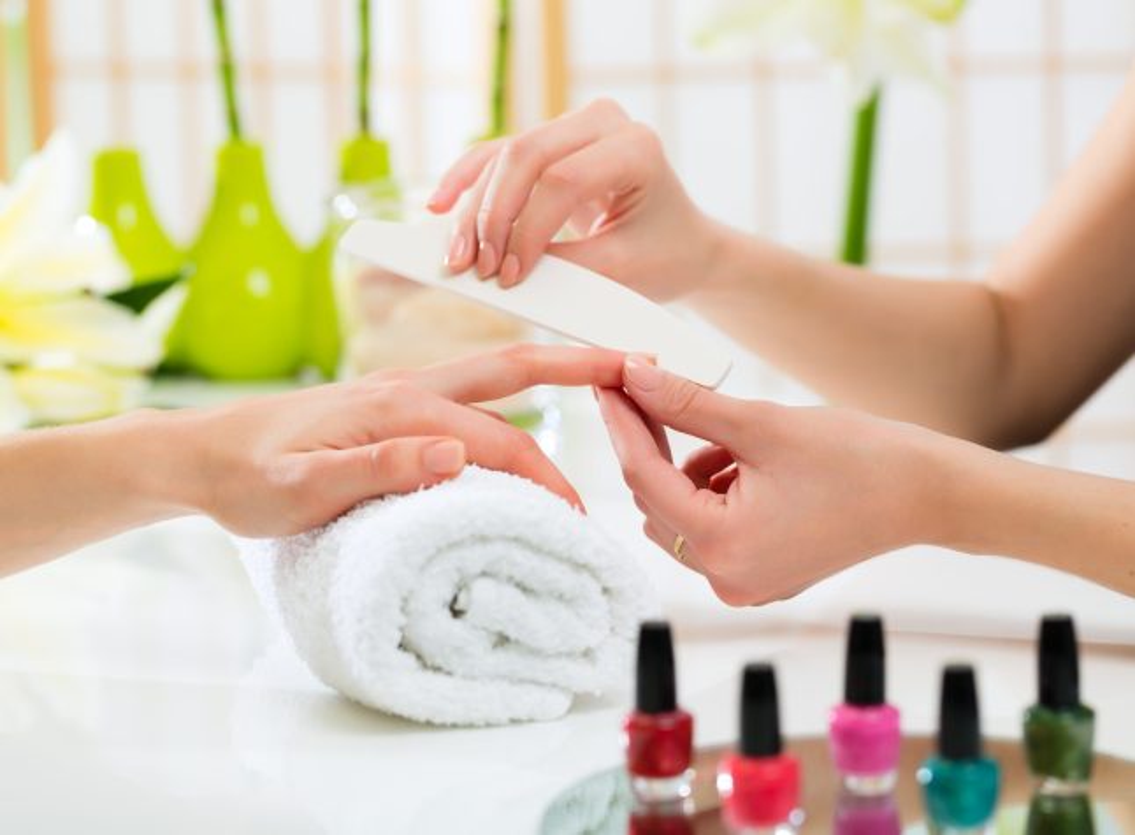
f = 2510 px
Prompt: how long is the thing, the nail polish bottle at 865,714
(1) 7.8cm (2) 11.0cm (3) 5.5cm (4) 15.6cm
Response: 1

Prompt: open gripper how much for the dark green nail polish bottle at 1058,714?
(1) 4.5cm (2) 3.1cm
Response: 2

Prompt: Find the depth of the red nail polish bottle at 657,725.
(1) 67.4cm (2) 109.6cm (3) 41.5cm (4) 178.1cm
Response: 2

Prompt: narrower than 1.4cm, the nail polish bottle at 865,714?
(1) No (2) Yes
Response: 1

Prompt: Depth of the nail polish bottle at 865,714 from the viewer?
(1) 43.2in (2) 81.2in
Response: 1

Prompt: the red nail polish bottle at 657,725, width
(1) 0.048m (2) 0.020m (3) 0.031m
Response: 3

